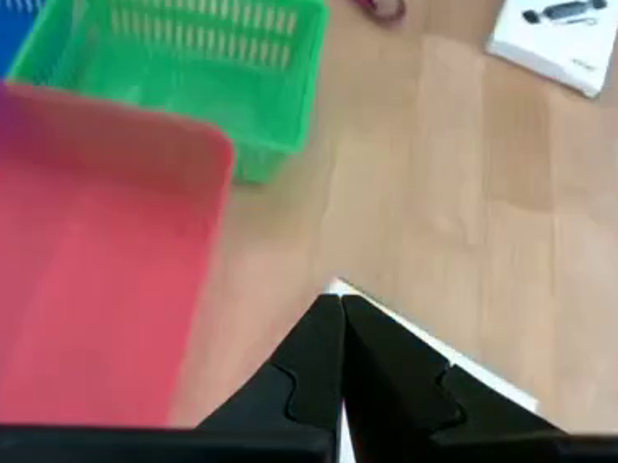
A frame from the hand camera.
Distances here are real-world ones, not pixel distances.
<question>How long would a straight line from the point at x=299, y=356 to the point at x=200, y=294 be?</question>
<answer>21.0 centimeters</answer>
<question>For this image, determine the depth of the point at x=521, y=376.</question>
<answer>29.3 centimeters</answer>
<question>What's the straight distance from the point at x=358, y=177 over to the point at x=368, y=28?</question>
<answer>12.9 centimeters</answer>
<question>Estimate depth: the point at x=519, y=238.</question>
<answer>33.2 centimeters</answer>
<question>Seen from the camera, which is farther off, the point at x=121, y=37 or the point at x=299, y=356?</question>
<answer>the point at x=121, y=37</answer>
